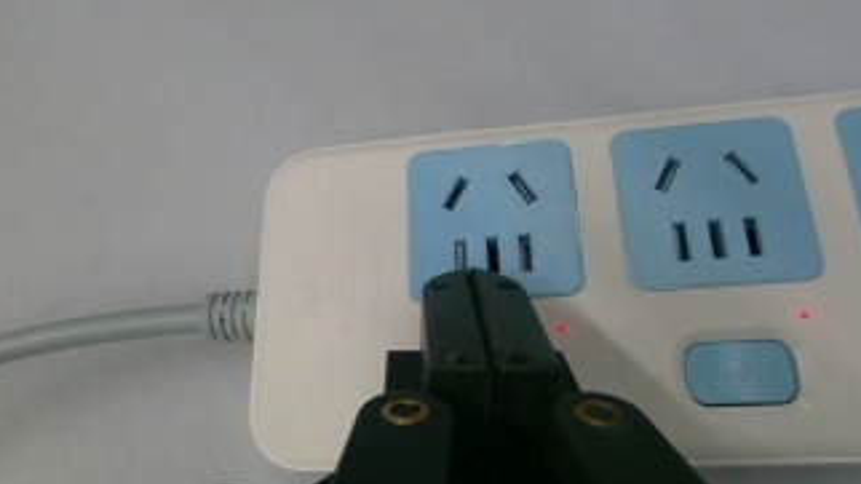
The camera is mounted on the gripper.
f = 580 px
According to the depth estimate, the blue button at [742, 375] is 4 inches from the camera.
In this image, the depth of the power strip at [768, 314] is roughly 4 inches.
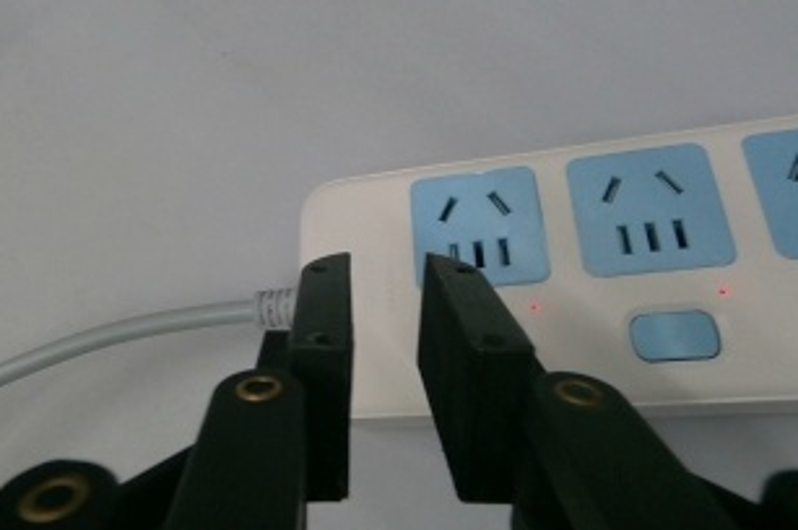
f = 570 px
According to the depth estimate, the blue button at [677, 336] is 5 inches from the camera.
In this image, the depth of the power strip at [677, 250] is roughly 5 inches.
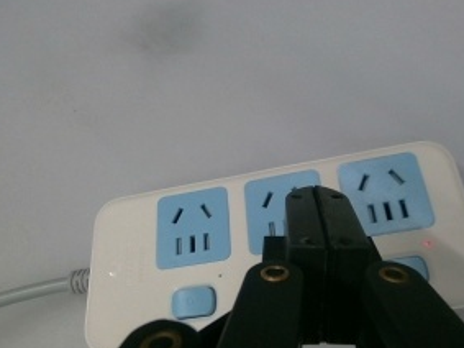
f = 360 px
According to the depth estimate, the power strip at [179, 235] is 6 inches from the camera.
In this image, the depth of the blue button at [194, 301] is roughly 6 inches.
